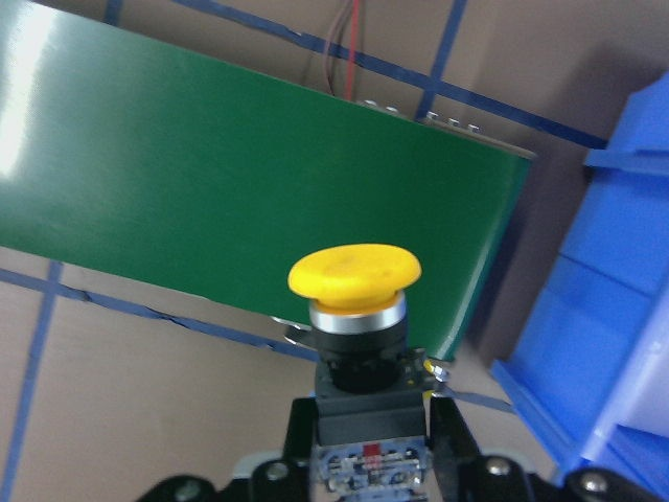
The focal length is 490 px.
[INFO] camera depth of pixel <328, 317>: 14.5 cm
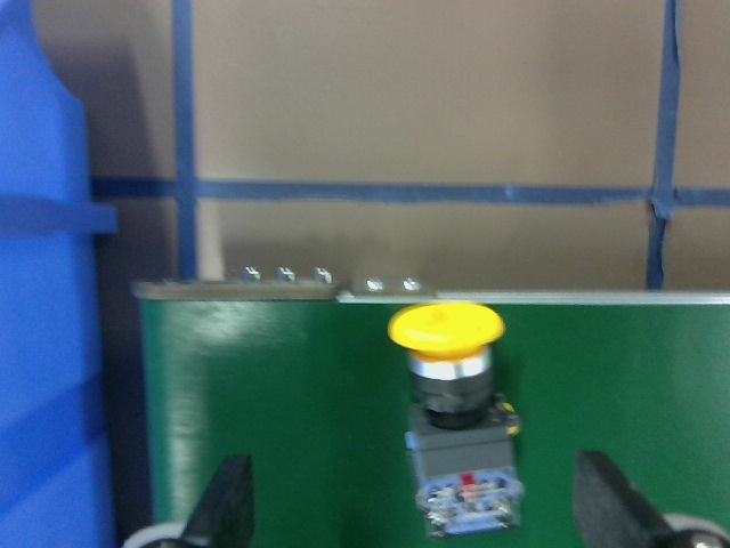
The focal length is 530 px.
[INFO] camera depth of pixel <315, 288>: 20.6 cm
